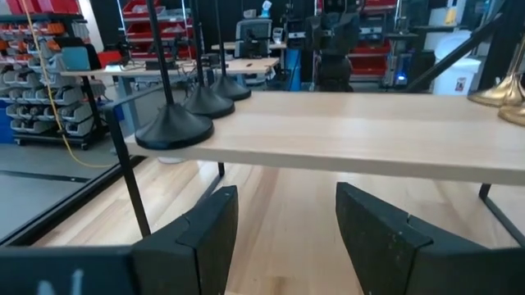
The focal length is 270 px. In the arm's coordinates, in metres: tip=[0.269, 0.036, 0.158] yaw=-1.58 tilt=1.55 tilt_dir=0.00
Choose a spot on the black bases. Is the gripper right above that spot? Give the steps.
Black bases: at (173, 129)
Where the gripper would land: below the picture
Gap right in the picture ≈ -0.086 m
Gap up in the picture ≈ 0.113 m
Picture right, in the arm's axes = (cos(yaw), sin(yaw)) = (cos(-1.58), sin(-1.58)) = (-0.009, -1.000)
Picture up, in the arm's axes = (-sin(yaw), cos(yaw)) = (1.000, -0.009)
Move = gap right × picture right + gap up × picture up = -0.086 × (-0.009, -1.000) + 0.113 × (1.000, -0.009) = (0.114, 0.085) m
Goal = tip + move = (0.269, 0.036) + (0.114, 0.085) = (0.383, 0.121) m
Distance to move = √(0.114² + 0.085²) = 0.142 m
Lined up (within 0.02 m)? 0.142 ≥ 0.02, so no
